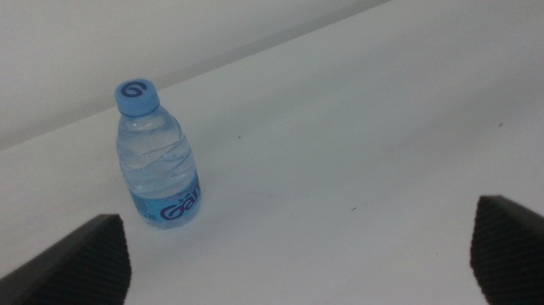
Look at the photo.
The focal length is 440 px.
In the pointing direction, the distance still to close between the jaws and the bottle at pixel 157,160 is 25.1 centimetres.
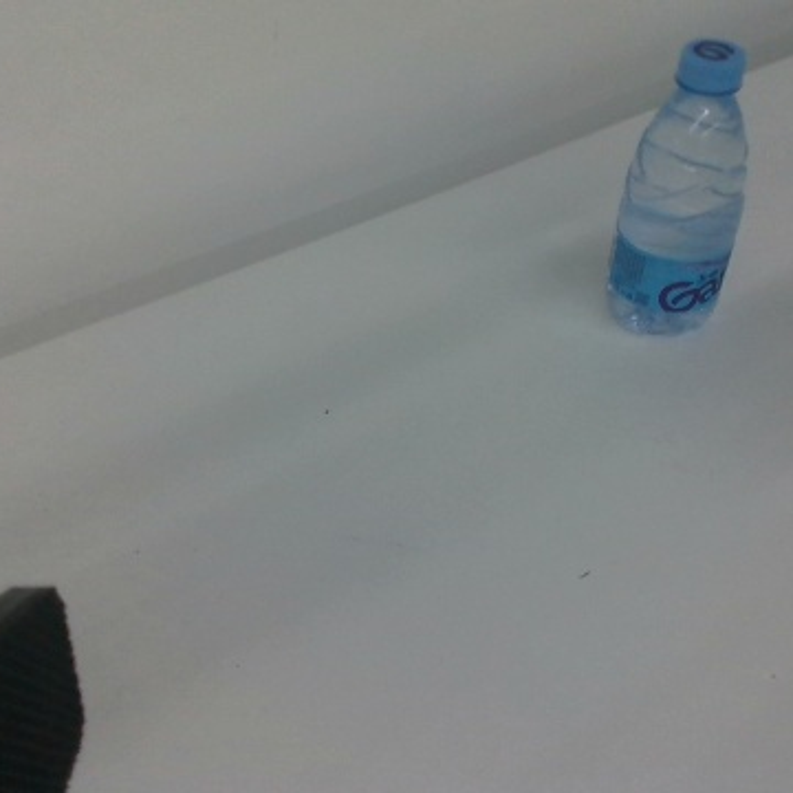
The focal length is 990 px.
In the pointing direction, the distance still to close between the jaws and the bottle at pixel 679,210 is 41.6 centimetres.
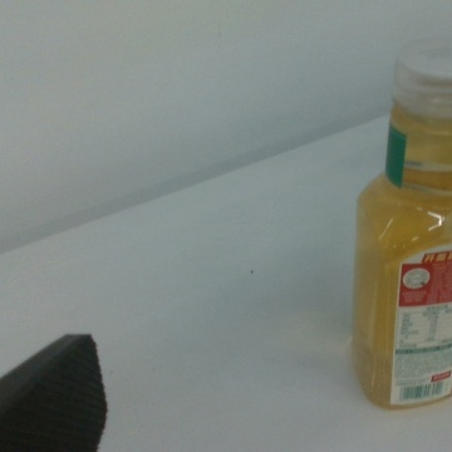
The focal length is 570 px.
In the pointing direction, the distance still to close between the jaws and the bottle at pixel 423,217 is 14.2 centimetres.
